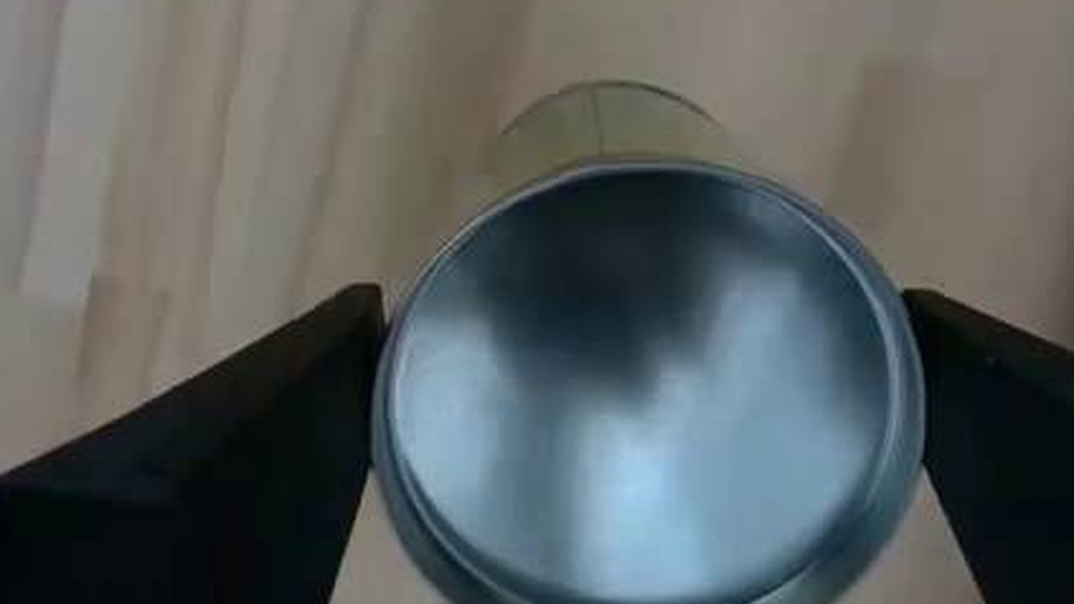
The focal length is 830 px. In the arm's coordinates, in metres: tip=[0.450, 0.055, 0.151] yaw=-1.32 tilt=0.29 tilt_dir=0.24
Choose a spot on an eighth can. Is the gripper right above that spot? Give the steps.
Eighth can: at (643, 394)
Spot straight below the gripper: (660, 336)
Error right in the picture ≈ -0.002 m
Error up in the picture ≈ -0.006 m
Picture right, in the arm's axes = (cos(yaw), sin(yaw)) = (cos(-1.32), sin(-1.32)) = (0.248, -0.969)
Picture up, in the arm's axes = (-sin(yaw), cos(yaw)) = (0.969, 0.248)
Move = error right × picture right + error up × picture up = -0.002 × (0.248, -0.969) + (-0.006) × (0.969, 0.248) = (-0.006, 0.000) m
New position = tip + move = (0.450, 0.055) + (-0.006, 0.000) = (0.444, 0.055) m
Length of the move = √((-0.006)² + 0.000²) = 0.006 m
Lined up (within 0.02 m)? 0.006 < 0.02, so yes
